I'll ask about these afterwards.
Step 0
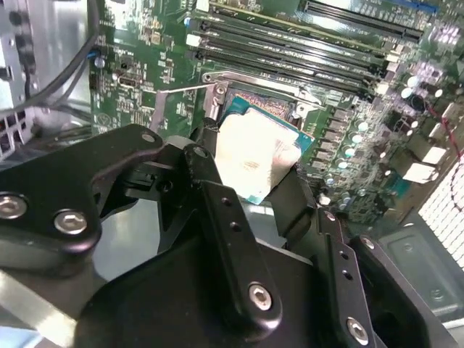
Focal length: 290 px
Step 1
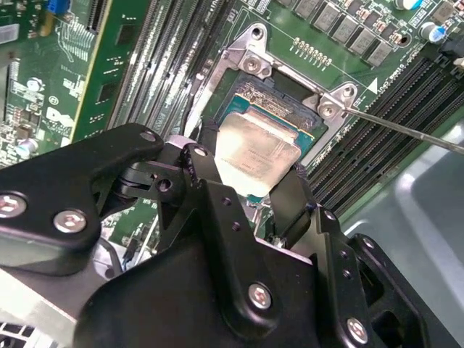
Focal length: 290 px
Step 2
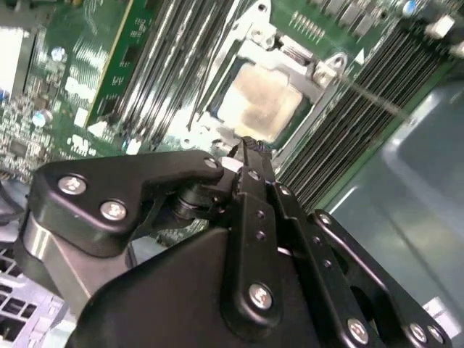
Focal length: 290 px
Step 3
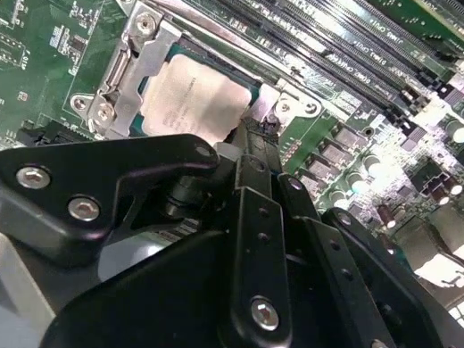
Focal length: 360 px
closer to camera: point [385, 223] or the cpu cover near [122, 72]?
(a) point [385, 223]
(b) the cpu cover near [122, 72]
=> b
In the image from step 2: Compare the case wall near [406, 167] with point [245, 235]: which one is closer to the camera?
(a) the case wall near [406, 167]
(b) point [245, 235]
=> b
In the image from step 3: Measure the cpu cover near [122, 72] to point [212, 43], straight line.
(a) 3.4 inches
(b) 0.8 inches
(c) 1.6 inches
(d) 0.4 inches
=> c
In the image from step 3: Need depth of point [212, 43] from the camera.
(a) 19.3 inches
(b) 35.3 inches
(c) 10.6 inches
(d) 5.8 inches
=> d
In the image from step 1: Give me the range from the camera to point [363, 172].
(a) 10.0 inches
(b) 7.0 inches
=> b
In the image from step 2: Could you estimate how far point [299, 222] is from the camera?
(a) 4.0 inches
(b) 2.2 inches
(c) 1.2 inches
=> a
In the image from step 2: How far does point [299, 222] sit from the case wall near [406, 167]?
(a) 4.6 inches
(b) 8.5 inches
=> a
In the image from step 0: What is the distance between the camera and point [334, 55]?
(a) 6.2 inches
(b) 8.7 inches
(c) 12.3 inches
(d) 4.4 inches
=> b
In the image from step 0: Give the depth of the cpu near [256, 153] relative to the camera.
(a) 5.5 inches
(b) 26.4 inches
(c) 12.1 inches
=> a
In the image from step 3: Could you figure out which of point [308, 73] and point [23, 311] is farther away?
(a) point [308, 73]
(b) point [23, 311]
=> a
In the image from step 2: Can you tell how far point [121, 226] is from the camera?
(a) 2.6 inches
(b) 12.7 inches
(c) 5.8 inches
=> a
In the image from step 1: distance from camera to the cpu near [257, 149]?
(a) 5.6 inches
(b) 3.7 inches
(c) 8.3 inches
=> a
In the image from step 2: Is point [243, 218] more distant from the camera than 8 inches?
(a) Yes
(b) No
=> b
